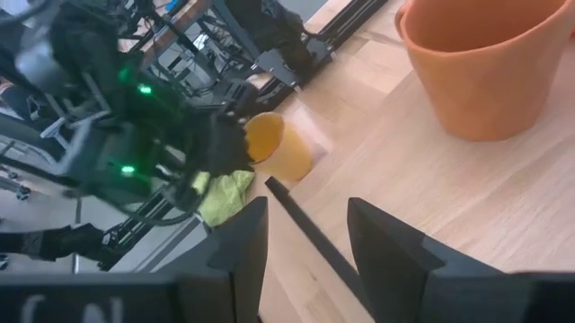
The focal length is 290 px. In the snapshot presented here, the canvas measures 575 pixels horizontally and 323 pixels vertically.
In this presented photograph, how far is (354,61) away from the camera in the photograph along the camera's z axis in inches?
23.40

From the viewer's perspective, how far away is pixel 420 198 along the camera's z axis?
0.738 feet

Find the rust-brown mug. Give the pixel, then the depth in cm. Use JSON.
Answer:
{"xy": [475, 62], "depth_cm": 15.7}

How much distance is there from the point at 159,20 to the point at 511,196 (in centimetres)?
186.3

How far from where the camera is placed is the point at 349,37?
2.127ft

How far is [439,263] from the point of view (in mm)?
61

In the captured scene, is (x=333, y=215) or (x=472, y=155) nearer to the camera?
(x=472, y=155)

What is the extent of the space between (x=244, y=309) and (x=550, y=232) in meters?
0.20

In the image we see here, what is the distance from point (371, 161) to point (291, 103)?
391 millimetres

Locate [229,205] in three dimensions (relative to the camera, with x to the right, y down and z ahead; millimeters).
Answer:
(-103, 79, 522)

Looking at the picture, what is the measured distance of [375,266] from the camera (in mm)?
82

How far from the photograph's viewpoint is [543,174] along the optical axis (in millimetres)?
191

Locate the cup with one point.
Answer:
(273, 143)

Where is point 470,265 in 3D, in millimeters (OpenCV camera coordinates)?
(38, 22, 60)

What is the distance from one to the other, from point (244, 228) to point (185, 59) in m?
3.09

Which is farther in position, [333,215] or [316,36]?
[316,36]

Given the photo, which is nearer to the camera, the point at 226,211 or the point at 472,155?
the point at 472,155

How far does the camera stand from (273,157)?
1.351 feet

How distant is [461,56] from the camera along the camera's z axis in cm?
15.7
